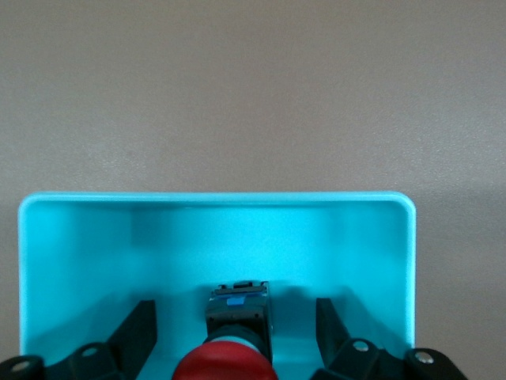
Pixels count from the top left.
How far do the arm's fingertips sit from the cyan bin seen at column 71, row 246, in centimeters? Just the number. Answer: 8.7
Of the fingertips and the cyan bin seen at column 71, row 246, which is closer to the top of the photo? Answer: the cyan bin seen at column 71, row 246
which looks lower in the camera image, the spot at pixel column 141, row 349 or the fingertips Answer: the spot at pixel column 141, row 349
